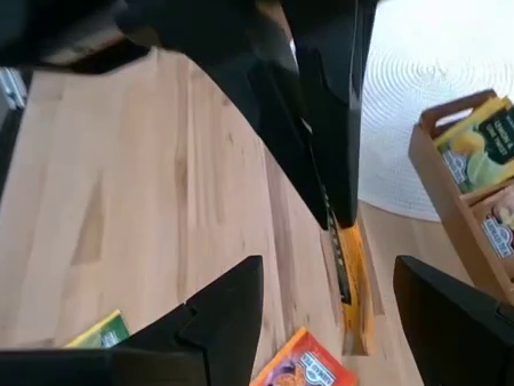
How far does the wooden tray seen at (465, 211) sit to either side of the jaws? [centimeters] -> right by 12.2 centimeters
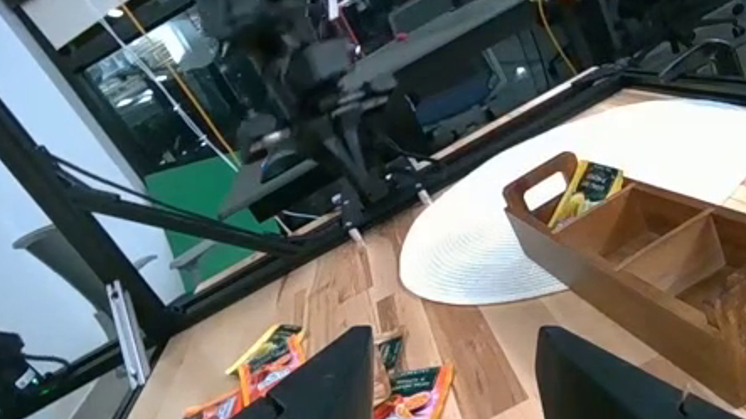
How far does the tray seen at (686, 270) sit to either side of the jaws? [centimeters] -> right by 15.3 centimeters
